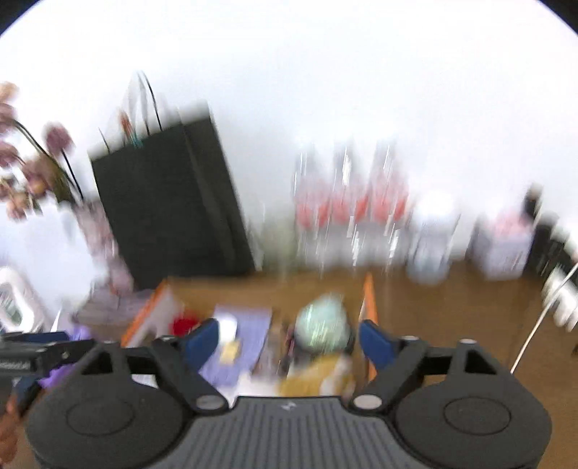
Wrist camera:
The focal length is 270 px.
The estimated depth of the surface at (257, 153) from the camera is 44.1 centimeters.
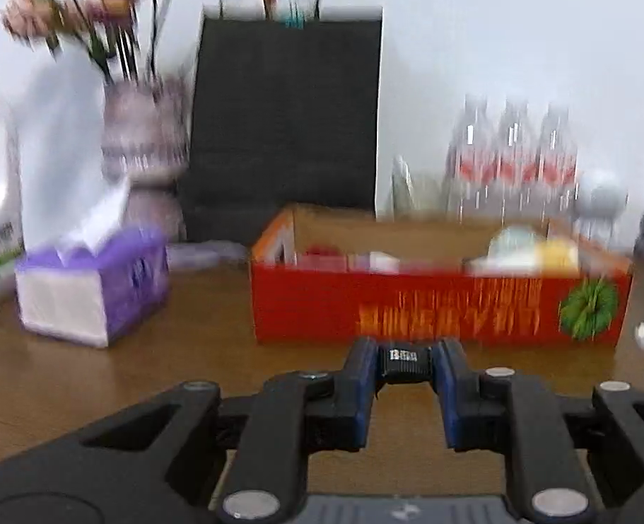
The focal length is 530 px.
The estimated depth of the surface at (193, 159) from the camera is 68.5 centimeters.
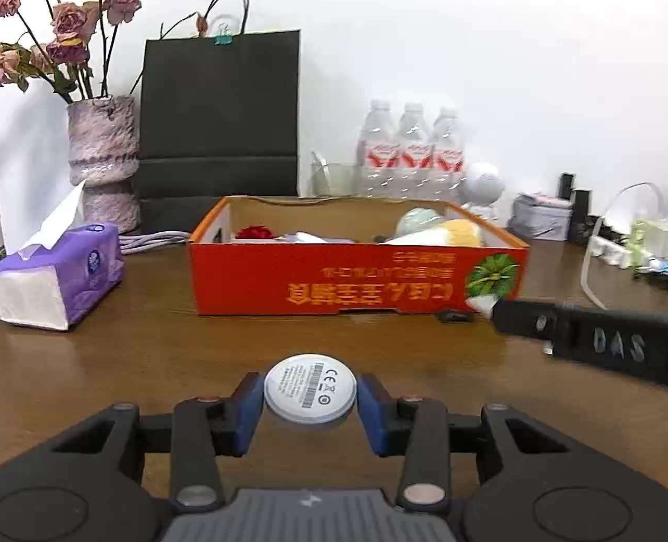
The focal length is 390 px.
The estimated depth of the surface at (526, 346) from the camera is 31.8 centimeters.
